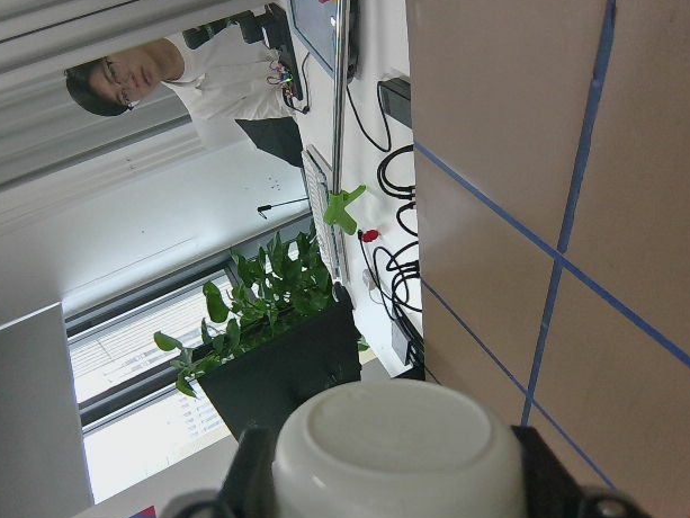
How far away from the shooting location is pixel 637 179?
0.354 meters

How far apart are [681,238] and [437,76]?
0.276 m

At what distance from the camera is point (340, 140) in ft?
2.928

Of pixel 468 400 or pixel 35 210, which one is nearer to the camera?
pixel 468 400

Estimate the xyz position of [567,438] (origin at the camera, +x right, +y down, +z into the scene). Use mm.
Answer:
(254, 205, 594)

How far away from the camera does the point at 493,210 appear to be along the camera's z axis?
0.530 meters

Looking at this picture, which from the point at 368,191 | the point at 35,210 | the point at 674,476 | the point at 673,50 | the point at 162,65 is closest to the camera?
the point at 673,50

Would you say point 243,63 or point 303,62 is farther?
point 243,63

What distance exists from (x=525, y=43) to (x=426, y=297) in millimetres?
466

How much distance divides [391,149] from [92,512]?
97.42 inches

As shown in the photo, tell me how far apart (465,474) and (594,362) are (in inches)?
16.84

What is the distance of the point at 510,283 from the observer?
561 mm

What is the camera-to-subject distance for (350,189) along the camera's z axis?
1.157m

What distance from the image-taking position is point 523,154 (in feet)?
1.480

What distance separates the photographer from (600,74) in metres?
0.346

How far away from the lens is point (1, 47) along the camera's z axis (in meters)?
0.354

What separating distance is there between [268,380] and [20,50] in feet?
2.538

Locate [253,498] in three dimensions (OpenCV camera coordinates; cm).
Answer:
(-2.2, 5.7, 12.4)

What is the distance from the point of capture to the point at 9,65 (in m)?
0.363

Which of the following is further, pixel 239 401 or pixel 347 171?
pixel 347 171

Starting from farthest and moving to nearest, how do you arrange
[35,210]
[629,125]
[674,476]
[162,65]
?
[35,210] → [162,65] → [674,476] → [629,125]

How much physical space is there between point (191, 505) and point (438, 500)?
0.168ft

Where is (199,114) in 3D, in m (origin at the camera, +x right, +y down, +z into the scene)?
(-0.439, -0.437, 1.589)
